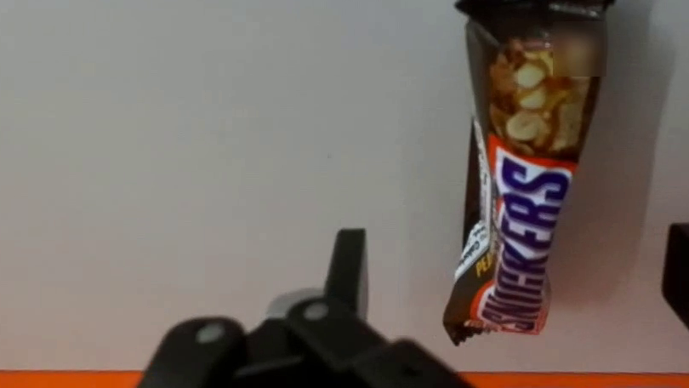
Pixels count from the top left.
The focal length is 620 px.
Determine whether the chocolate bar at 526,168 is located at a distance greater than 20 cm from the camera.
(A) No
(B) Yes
(A) No
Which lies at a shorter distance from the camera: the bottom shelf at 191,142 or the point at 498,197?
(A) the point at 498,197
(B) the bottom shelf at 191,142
(A) the point at 498,197
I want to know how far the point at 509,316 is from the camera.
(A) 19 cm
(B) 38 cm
(A) 19 cm
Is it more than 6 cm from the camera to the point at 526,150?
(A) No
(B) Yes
(B) Yes
